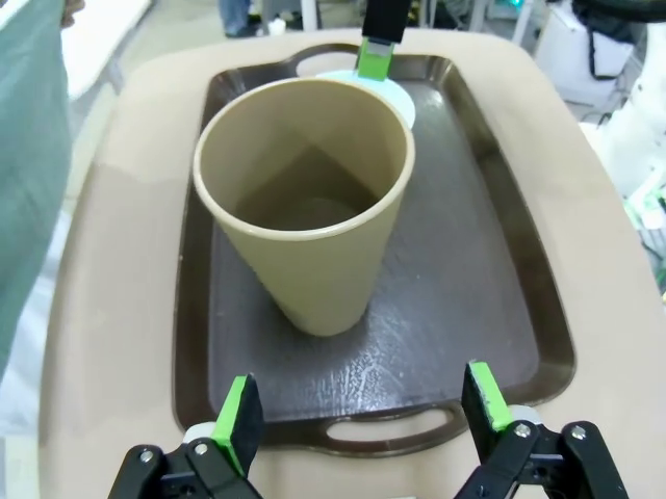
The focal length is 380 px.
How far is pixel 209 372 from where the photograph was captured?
0.255 m

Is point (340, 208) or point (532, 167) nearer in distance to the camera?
point (340, 208)

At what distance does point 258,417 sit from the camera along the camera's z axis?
129 mm

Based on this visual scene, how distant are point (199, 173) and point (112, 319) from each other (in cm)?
21.4

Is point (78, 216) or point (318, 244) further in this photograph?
point (78, 216)

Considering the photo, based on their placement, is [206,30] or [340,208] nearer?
[340,208]

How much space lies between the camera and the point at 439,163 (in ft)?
1.132

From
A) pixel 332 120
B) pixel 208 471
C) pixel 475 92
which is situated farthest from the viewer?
pixel 475 92

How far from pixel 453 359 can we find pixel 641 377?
0.615ft

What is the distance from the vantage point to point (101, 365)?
0.260 metres

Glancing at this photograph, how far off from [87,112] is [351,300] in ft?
7.534

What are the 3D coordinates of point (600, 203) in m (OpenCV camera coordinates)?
(0.282, -0.055, 0.326)

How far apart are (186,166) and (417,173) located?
0.228m

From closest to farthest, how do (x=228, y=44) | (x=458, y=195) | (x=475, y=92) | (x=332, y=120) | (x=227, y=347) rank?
(x=332, y=120)
(x=227, y=347)
(x=458, y=195)
(x=475, y=92)
(x=228, y=44)

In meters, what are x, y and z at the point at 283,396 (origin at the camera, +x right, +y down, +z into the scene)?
(-0.035, 0.098, 0.249)

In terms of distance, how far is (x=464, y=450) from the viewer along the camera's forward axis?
0.229 m

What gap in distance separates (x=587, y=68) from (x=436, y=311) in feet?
6.535

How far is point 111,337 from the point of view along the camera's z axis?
272mm

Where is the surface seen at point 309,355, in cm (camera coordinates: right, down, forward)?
(-1.7, 7.1, 26.3)

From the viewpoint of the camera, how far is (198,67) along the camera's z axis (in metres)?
0.448

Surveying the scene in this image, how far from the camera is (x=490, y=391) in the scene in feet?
0.355

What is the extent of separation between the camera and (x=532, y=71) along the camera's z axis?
43.7cm

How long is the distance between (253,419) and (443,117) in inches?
14.16
